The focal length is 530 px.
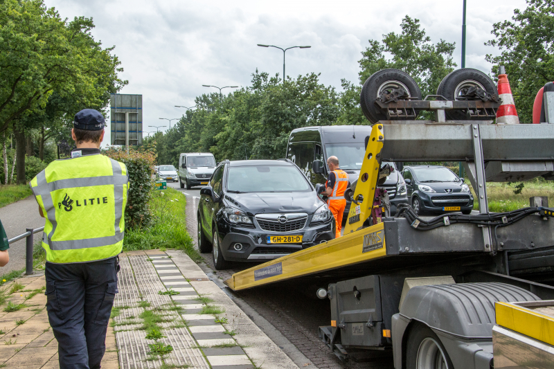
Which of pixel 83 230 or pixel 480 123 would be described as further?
pixel 480 123

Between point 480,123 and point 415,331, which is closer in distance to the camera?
point 415,331

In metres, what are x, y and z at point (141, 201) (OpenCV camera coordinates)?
(-2.70, 0.33, 10.54)

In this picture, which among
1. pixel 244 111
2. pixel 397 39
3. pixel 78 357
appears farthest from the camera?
pixel 244 111

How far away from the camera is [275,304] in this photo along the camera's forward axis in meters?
6.54

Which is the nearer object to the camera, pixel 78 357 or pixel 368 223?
pixel 78 357

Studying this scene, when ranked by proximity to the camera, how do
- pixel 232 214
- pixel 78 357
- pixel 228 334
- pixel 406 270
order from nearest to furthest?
1. pixel 78 357
2. pixel 406 270
3. pixel 228 334
4. pixel 232 214

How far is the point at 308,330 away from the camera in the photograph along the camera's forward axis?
5395 millimetres

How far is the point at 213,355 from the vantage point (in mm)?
4258

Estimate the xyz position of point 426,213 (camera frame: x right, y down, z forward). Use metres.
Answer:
(4.91, 0.96, 17.34)

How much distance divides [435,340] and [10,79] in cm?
2642

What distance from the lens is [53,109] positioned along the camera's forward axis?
3253 cm

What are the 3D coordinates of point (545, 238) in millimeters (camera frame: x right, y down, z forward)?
(1638, 330, 3221)

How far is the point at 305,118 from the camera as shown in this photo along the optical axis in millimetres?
31109

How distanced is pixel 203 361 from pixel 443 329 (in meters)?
2.10

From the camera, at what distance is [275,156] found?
32344 mm

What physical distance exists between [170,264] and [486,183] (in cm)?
582

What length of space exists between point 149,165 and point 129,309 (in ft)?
17.6

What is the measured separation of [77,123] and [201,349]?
220 centimetres

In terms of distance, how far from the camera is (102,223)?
3.14m

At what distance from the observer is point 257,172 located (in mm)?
9219

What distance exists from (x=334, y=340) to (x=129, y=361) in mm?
1620

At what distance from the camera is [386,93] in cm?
399
